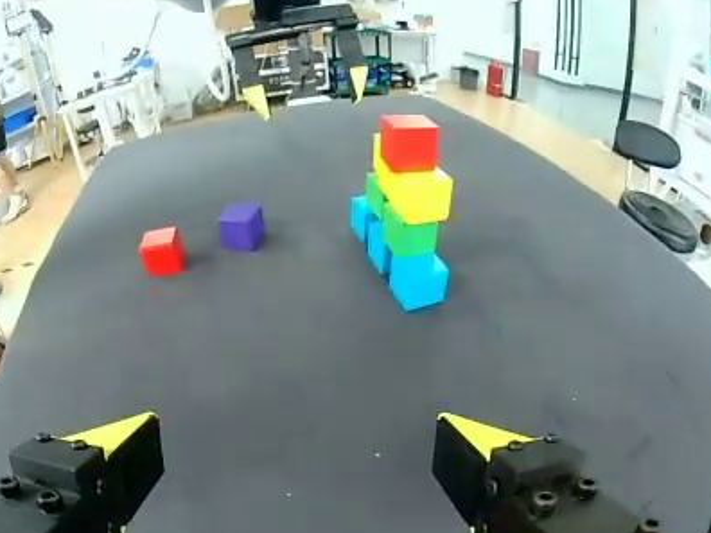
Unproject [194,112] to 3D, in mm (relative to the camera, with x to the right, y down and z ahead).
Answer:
(-1664, -1681, 3556)

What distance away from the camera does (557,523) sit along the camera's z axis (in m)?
0.049

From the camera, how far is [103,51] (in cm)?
284.7

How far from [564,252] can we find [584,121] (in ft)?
13.461

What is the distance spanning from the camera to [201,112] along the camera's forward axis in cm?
357.4

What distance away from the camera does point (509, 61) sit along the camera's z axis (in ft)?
12.842

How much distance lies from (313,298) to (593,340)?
211 mm

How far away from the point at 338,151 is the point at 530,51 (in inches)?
176.51

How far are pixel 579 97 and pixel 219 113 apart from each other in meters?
3.822

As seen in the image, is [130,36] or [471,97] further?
[471,97]

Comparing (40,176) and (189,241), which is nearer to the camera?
(189,241)

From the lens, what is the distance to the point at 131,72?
2078 millimetres

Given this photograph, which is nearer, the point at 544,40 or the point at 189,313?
the point at 189,313

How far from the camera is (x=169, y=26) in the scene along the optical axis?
3.001 meters

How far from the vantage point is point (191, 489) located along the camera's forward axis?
0.509 feet

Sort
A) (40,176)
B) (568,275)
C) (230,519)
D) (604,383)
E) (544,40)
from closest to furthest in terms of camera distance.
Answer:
(230,519) < (604,383) < (568,275) < (40,176) < (544,40)

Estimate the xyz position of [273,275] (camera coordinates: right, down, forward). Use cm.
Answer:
(-6.4, 0.7, 29.3)

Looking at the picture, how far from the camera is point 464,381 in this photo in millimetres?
213

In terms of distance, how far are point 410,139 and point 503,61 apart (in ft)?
15.943

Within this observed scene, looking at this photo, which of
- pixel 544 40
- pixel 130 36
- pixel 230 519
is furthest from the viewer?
pixel 544 40

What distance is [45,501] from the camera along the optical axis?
41mm

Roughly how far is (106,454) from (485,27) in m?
5.193

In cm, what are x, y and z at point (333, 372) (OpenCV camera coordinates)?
(-1.3, 6.3, 22.0)
